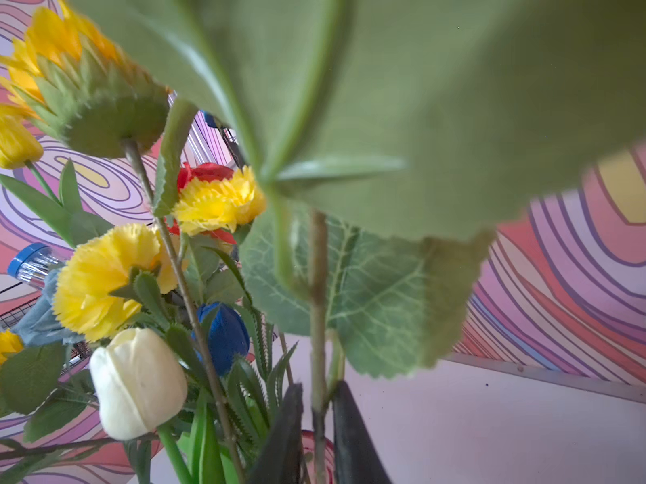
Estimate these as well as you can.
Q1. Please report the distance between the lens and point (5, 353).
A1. Approximately 24.2 centimeters.

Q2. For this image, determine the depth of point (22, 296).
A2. Estimated at 51.0 centimeters.

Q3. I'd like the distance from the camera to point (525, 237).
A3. About 34.1 centimeters from the camera.

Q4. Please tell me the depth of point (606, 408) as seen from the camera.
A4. 30.3 centimeters from the camera.

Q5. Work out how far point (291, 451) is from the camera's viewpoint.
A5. It's roughly 6.5 centimeters from the lens.

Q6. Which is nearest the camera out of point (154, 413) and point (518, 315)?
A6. It's point (154, 413).

